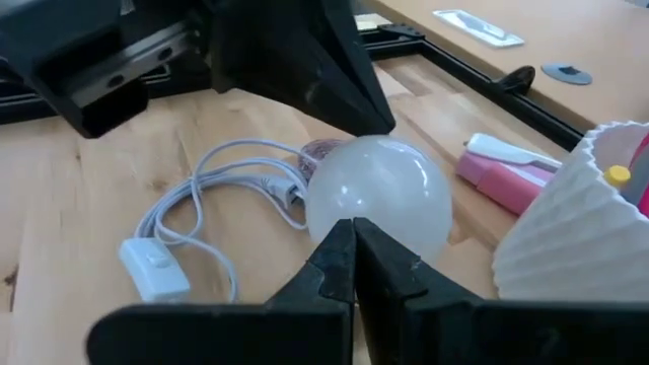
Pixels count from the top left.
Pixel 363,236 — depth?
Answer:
3.5 in
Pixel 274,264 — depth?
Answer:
9.7 in
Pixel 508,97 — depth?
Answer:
16.8 in
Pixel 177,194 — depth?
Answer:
11.1 in
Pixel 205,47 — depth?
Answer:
4.9 in
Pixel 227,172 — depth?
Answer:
12.3 in
